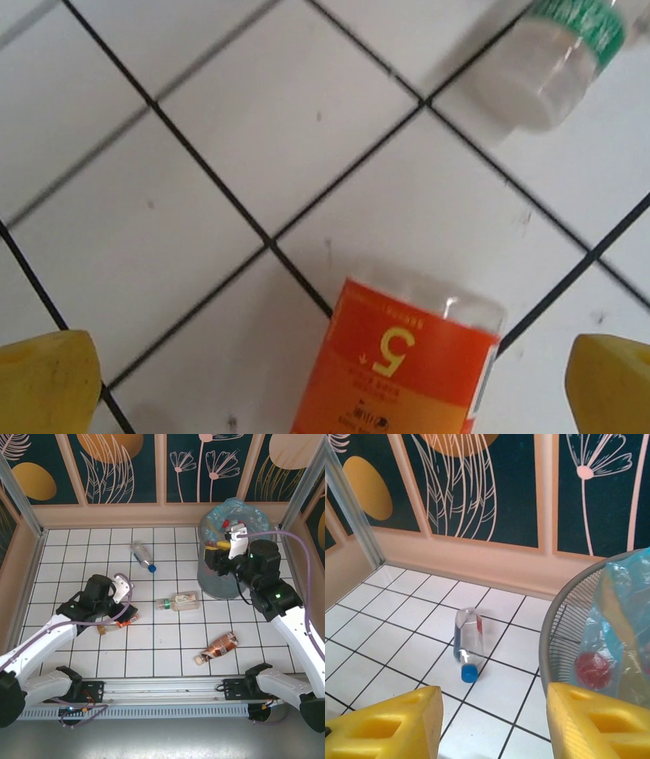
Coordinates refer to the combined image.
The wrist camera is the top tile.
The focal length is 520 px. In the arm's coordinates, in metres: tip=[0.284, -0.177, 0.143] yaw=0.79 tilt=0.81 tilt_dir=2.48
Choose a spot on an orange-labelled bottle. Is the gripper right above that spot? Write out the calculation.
Orange-labelled bottle: at (399, 383)
Spot straight below the gripper: (361, 356)
Offset right in the image ≈ 0.012 m
Offset up in the image ≈ -0.008 m
Image right, in the arm's axes = (cos(yaw), sin(yaw)) = (cos(0.79), sin(0.79)) = (0.704, 0.710)
Image up, in the arm's axes = (-sin(yaw), cos(yaw)) = (-0.710, 0.704)
Move = offset right · image right + offset up · image up = 0.012 · (0.704, 0.710) + (-0.008) · (-0.710, 0.704) = (0.014, 0.003) m
Goal = tip + move = (0.284, -0.177) + (0.014, 0.003) = (0.298, -0.174) m
Distance to move = √(0.014² + 0.003²) = 0.014 m
Lined up (within 0.02 m)? 0.014 < 0.02, so yes
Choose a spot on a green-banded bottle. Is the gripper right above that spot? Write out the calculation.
Green-banded bottle: at (588, 24)
Spot straight below the gripper: (361, 356)
Offset right in the image ≈ 0.091 m
Offset up in the image ≈ 0.120 m
Image right, in the arm's axes = (cos(yaw), sin(yaw)) = (cos(0.79), sin(0.79)) = (0.704, 0.710)
Image up, in the arm's axes = (-sin(yaw), cos(yaw)) = (-0.710, 0.704)
Move = offset right · image right + offset up · image up = 0.091 · (0.704, 0.710) + 0.120 · (-0.710, 0.704) = (-0.021, 0.149) m
Goal = tip + move = (0.284, -0.177) + (-0.021, 0.149) = (0.263, -0.028) m
Distance to move = √((-0.021)² + 0.149²) = 0.150 m
Lined up (within 0.02 m)? 0.150 ≥ 0.02, so no
